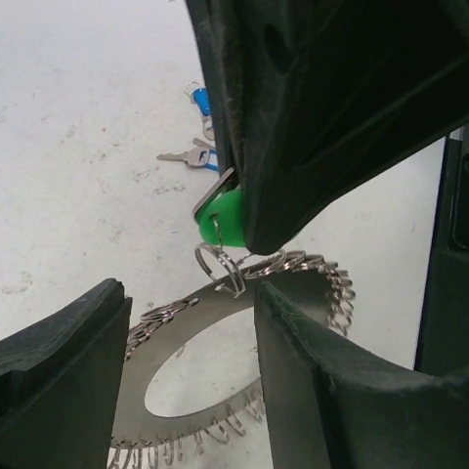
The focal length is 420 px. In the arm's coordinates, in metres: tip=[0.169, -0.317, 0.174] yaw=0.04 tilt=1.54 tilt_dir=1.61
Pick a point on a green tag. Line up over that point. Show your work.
Green tag: at (227, 205)
Going straight down, the gripper lands at: (200, 416)
Gap right in the image ≈ 0.013 m
Gap up in the image ≈ 0.007 m
Image right, in the arm's axes = (cos(yaw), sin(yaw)) = (cos(0.04), sin(0.04)) = (0.999, 0.040)
Image up, in the arm's axes = (-sin(yaw), cos(yaw)) = (-0.040, 0.999)
Move = gap right × image right + gap up × image up = 0.013 × (0.999, 0.040) + 0.007 × (-0.040, 0.999) = (0.013, 0.008) m
New position = tip + move = (0.169, -0.317) + (0.013, 0.008) = (0.182, -0.309) m
Distance to move = √(0.013² + 0.008²) = 0.015 m
Lined up to begin with (within 0.02 m)? 0.015 < 0.02, so yes
